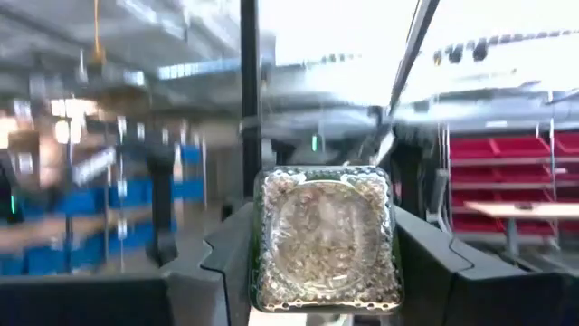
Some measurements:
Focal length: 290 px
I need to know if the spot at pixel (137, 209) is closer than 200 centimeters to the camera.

no

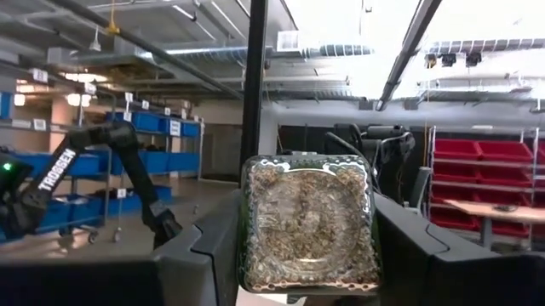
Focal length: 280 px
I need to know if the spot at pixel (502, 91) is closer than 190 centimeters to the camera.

no

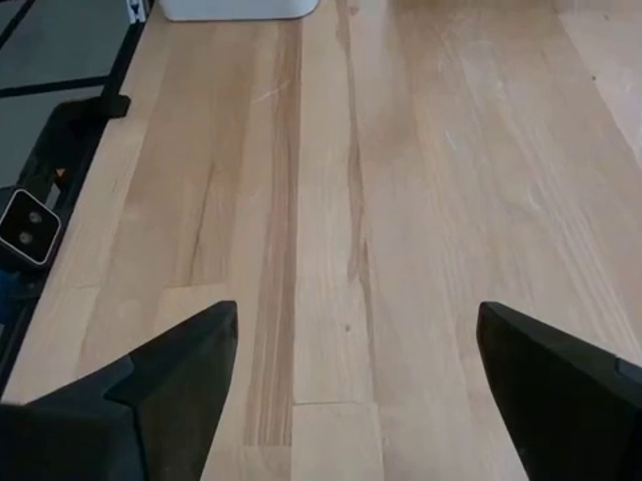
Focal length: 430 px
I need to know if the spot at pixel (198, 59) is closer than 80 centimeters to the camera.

yes

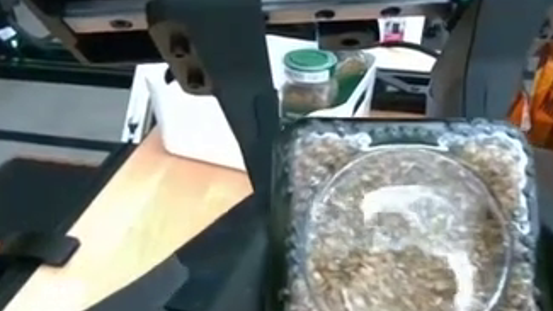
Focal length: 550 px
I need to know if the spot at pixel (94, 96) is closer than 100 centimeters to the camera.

no

